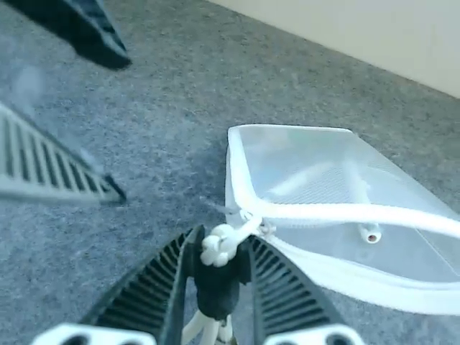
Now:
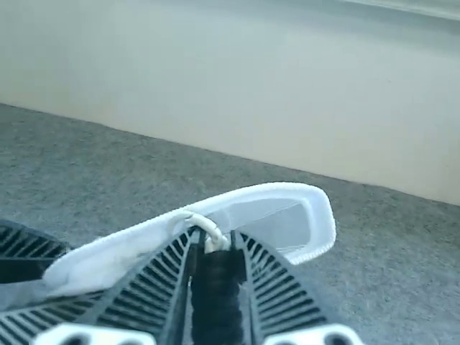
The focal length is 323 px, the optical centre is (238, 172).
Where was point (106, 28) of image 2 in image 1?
out of view
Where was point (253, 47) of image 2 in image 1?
out of view
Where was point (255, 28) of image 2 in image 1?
out of view
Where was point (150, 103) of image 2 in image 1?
out of view
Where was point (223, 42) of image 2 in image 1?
out of view
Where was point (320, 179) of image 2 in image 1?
[443, 105]
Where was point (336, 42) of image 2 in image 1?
out of view
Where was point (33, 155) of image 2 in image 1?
[140, 24]
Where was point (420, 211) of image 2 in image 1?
out of view
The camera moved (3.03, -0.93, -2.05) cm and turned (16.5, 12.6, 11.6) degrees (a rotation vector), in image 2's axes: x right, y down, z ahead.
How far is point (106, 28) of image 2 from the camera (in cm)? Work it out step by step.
Same point in image 1: out of view, so can't triangulate
Depth by eye ≈ 45.4 cm
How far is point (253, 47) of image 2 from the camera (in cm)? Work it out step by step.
Same point in image 1: out of view, so can't triangulate
Depth by eye ≈ 43.1 cm
